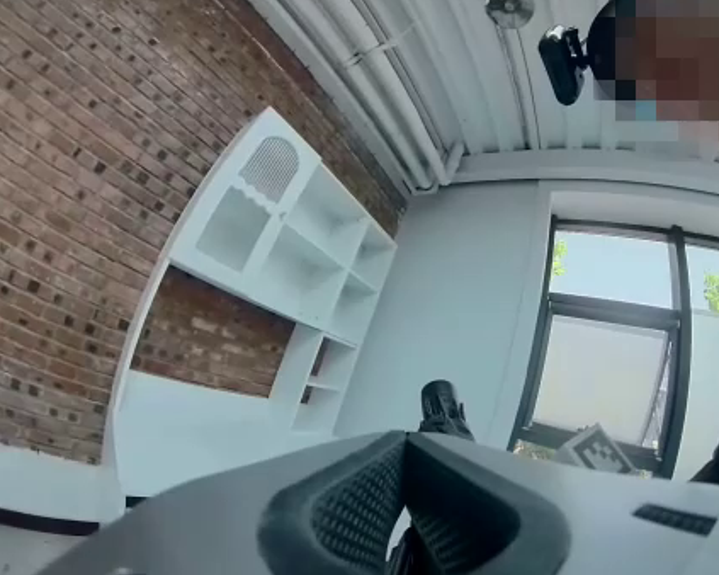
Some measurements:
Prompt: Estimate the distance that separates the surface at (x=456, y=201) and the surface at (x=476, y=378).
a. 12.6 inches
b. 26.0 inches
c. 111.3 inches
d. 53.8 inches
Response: d

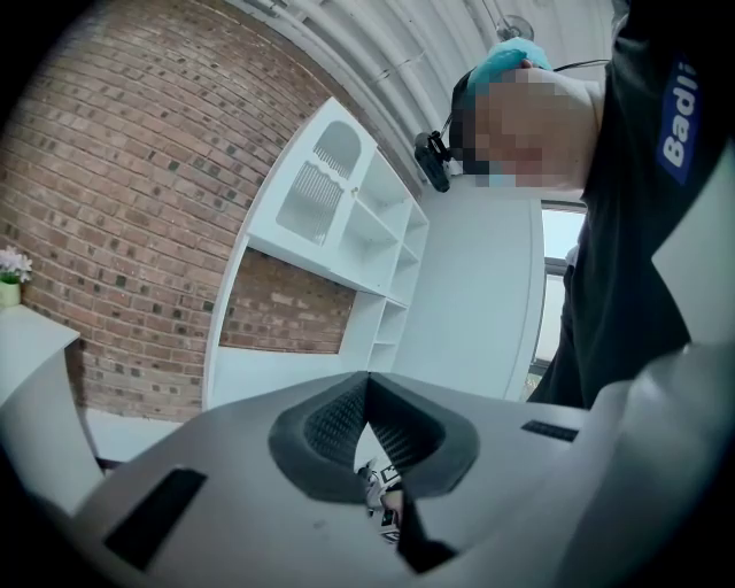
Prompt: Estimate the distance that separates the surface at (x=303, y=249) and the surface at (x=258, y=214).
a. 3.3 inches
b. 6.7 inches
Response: b

